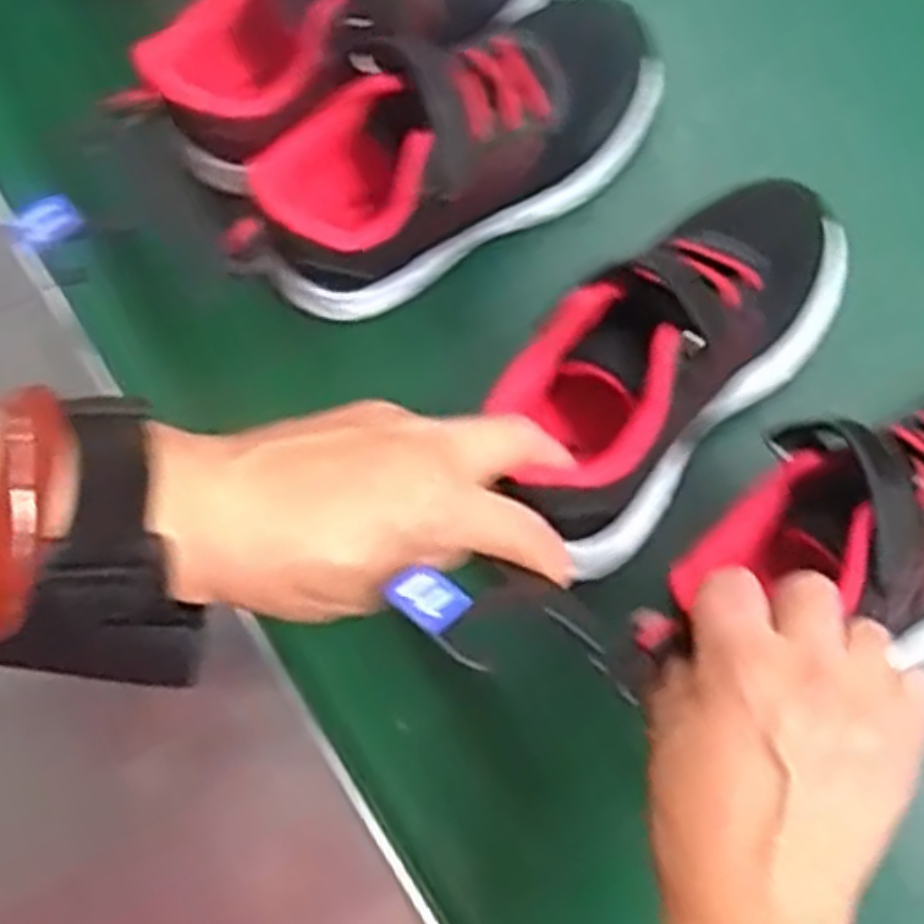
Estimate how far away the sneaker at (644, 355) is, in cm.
42.1
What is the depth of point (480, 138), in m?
0.418
